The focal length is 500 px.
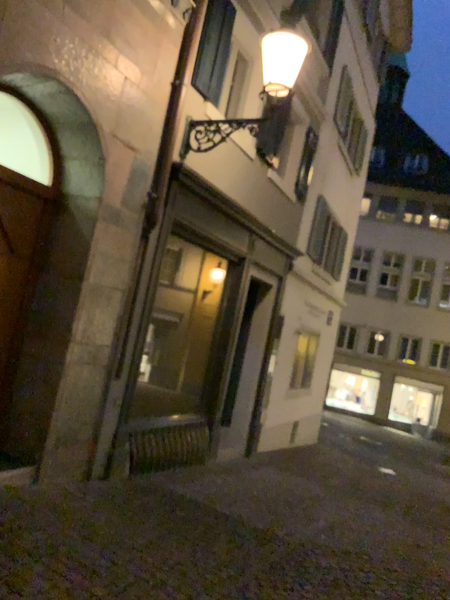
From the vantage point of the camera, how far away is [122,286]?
473 cm

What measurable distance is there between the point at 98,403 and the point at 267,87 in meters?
3.39

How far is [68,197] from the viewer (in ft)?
14.5

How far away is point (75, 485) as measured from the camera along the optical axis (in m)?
4.23

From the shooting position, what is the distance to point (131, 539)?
3.49 m

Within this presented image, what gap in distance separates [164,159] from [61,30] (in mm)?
1509

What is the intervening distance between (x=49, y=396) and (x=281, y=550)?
90.5 inches

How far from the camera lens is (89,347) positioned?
444 centimetres

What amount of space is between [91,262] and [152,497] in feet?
7.12

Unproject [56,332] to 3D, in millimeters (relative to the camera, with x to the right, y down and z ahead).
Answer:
(-1427, 334, 4281)

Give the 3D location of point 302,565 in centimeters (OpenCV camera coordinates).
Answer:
(61, 212, 394)

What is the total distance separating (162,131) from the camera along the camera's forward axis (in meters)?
4.84

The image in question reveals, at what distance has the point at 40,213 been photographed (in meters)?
4.34

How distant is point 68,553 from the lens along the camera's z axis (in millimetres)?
3025

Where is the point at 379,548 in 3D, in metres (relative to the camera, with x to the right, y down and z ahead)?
(1.43, 2.35, 4.64)

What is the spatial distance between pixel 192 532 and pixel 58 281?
234 cm

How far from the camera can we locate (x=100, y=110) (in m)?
4.15

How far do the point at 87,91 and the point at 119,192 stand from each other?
89 centimetres
